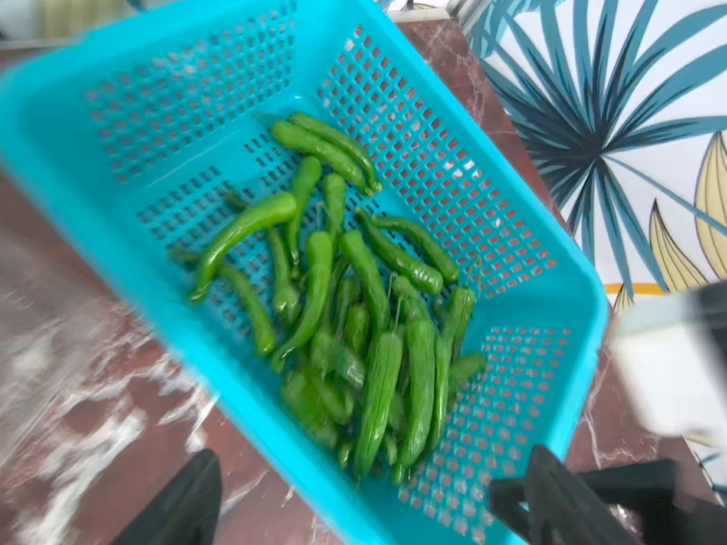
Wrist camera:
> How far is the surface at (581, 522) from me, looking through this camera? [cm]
7.3 cm.
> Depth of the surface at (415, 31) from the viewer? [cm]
48.6 cm.
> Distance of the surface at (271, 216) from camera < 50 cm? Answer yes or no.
Yes.
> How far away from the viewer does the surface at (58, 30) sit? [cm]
31.3 cm.
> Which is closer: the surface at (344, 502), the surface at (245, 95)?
The surface at (344, 502).
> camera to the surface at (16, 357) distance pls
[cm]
24.5 cm.
